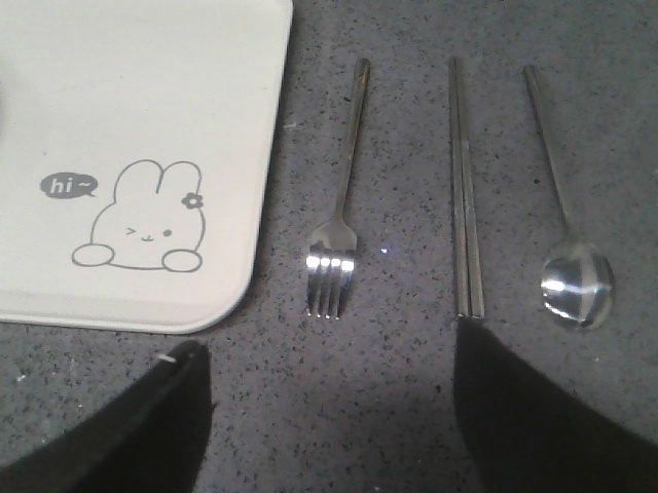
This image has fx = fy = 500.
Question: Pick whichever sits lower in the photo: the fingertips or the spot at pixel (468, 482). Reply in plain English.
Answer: In the photo, the spot at pixel (468, 482) appears lower than the fingertips.

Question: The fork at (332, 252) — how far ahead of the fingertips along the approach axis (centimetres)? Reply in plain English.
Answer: Ignoring sideways offset, the fork at (332, 252) is ahead of the fingertips along the tool axis by 15.2 centimeters.

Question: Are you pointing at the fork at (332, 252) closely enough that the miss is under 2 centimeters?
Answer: no

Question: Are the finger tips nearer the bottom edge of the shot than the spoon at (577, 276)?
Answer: Yes.

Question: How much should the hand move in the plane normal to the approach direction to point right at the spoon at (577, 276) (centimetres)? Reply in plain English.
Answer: To center the spoon at (577, 276) on the tool axis, the gripper moves 12.6 centimeters to the right and 4.2 centimeters down.

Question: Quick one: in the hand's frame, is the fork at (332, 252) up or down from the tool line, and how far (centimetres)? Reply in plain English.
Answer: The TCP, moving up or down in the gripper's own frame to center on the fork at (332, 252), needs to go 3.3 centimeters down.

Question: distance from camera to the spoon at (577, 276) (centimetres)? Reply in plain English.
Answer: Along the camera's viewing axis, the spoon at (577, 276) is 26.4 centimeters out.

